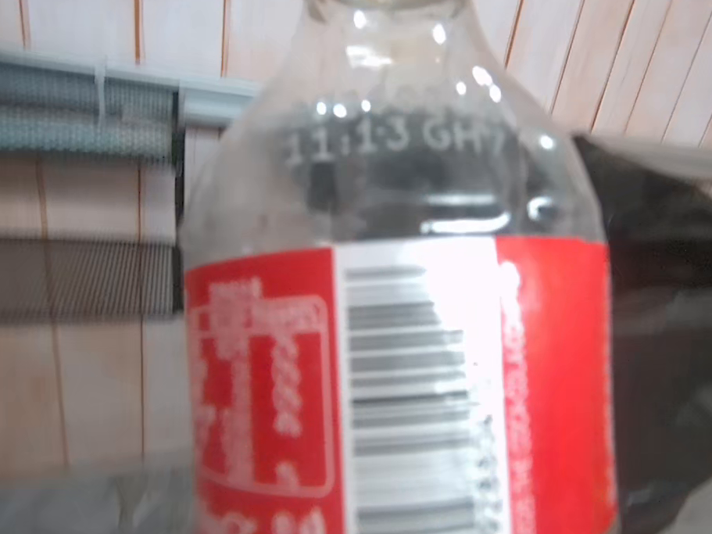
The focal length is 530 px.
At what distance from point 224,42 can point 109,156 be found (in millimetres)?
181

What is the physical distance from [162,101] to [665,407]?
395mm

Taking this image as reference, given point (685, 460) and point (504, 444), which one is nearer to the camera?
point (504, 444)

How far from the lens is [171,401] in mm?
609

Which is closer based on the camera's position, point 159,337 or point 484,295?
point 484,295

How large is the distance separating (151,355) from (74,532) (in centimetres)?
16.0

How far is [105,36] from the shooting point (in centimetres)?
44.5

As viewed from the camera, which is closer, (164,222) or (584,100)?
(164,222)

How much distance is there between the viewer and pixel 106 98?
412mm

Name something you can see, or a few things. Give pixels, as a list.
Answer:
- clear plastic bottle [406,345]

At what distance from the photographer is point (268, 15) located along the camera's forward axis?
46.9cm

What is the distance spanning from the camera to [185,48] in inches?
18.27

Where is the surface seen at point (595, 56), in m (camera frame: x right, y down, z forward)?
(0.274, -0.225, 0.568)

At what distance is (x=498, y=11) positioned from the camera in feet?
1.701

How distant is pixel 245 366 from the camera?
2.58 inches

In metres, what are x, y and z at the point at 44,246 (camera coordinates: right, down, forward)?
(-0.269, -0.017, 0.505)

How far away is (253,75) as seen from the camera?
0.488 m

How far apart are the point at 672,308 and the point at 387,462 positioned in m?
0.227
